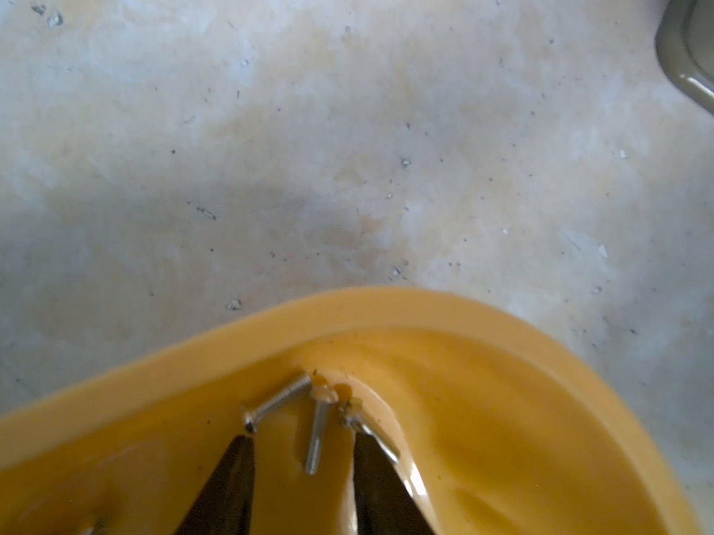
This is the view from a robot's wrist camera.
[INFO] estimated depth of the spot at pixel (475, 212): 13.1 centimeters
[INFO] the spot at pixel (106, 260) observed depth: 9.4 centimeters
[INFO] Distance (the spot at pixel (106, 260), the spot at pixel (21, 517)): 6.8 centimeters
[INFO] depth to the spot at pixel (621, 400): 13.4 centimeters
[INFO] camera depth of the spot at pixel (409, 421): 10.7 centimeters
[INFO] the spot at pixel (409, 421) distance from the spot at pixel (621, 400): 8.6 centimeters
